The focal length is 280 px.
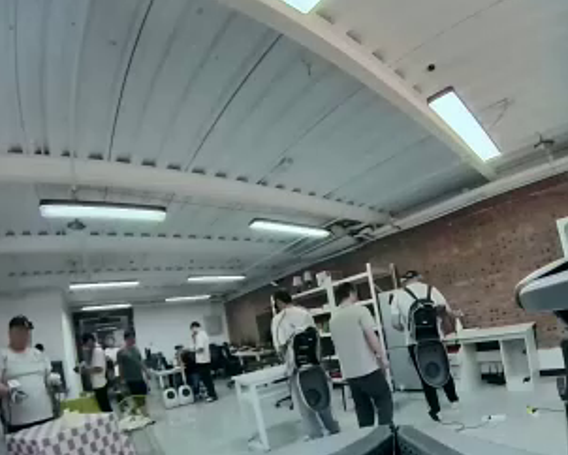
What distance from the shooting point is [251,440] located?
3150mm

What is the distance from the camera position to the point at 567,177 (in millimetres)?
2662

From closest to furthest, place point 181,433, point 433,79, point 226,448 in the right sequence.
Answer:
1. point 433,79
2. point 226,448
3. point 181,433

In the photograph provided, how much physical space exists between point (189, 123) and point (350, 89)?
1.41 metres

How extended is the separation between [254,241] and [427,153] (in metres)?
3.90

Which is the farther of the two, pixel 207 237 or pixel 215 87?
pixel 207 237

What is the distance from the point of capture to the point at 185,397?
6232mm

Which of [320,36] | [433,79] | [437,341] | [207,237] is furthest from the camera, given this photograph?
[207,237]

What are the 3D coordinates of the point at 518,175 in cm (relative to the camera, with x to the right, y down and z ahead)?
(310.1, -90.2, 305.8)

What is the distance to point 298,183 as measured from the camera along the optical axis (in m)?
3.90

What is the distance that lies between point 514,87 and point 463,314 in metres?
3.40

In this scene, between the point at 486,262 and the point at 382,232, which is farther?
the point at 382,232

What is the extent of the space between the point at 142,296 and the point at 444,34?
7468 mm

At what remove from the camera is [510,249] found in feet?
10.56

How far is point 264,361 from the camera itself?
21.865ft

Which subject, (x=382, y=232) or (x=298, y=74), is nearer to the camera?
(x=298, y=74)

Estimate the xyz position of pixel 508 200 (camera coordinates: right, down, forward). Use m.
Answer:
(3.219, -0.573, 3.346)

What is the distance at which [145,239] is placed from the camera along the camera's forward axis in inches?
198.57

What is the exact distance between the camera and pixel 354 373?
2414 millimetres

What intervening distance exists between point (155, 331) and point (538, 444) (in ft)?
25.68

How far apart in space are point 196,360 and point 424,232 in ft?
18.65

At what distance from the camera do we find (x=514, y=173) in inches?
127.55

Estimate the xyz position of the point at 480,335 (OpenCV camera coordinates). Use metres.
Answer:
(2.625, 1.445, 3.016)
